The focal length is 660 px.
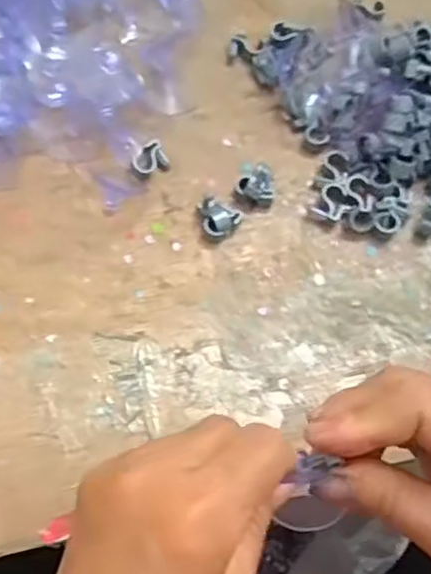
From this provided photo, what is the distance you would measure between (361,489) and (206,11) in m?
0.373

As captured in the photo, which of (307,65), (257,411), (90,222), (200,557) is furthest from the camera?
(307,65)

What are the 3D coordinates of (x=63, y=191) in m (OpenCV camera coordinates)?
(-0.098, -0.061, 0.426)

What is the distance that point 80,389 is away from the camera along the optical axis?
14.46 inches

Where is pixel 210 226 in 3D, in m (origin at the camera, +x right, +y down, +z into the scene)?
(-0.004, -0.036, 0.412)

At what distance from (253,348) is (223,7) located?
26.3 centimetres

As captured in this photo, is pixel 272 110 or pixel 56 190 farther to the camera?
pixel 272 110

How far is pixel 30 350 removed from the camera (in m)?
0.374

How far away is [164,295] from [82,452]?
0.107 m

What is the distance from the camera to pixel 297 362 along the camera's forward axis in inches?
15.40

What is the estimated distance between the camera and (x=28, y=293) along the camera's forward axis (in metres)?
0.391

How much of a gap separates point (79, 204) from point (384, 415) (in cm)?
25.1

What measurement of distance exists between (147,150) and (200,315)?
0.118 m

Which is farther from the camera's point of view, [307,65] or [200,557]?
[307,65]

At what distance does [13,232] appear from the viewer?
40.9 centimetres

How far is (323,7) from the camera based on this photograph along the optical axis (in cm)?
51.0

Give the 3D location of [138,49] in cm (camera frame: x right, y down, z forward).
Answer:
(-5.5, -16.4, 47.8)

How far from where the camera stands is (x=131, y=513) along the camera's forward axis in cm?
20.3

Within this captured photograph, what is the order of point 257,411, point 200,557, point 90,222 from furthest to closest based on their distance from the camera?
point 90,222
point 257,411
point 200,557

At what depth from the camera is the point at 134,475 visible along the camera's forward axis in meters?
0.211

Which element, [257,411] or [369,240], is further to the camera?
[369,240]

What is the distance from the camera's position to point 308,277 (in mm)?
417

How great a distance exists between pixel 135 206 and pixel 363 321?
15.7 centimetres
